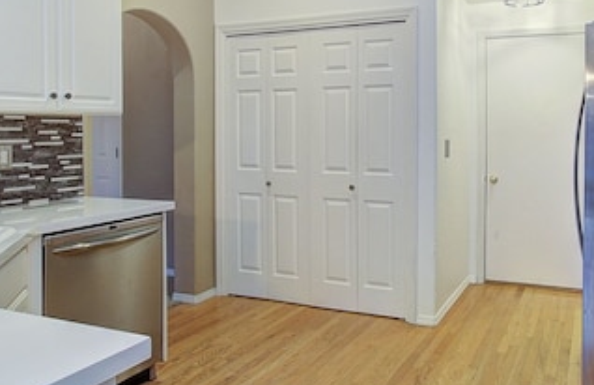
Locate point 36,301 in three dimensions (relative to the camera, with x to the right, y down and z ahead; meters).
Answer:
(-0.97, 0.41, 2.29)

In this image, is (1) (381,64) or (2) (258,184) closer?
(1) (381,64)

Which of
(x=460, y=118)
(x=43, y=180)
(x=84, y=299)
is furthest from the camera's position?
(x=460, y=118)

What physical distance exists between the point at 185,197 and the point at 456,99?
84.6 inches

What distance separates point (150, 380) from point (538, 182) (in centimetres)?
295

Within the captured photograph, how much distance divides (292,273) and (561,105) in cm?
243

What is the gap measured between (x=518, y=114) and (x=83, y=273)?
10.3ft

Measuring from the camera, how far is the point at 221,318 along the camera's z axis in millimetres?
3711

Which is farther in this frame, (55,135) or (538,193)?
(538,193)

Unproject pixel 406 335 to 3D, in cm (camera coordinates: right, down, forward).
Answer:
(70, 88, 320)

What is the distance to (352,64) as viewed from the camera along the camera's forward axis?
344 cm

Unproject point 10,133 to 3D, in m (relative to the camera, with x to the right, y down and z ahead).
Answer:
(-1.36, -0.31, 2.83)

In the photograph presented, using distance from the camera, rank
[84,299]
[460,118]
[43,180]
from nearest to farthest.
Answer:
[84,299] < [43,180] < [460,118]

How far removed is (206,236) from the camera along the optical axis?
4.12m

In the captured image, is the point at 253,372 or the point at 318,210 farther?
the point at 318,210

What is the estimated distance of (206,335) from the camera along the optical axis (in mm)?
3438

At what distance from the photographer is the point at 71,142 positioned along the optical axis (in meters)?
3.12

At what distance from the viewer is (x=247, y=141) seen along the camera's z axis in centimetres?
398

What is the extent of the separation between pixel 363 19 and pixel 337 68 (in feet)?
1.26

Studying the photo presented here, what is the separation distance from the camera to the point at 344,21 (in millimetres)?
3410

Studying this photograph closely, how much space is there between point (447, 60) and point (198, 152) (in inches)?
77.0

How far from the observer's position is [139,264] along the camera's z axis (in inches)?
108

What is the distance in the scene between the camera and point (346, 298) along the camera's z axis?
3657 millimetres
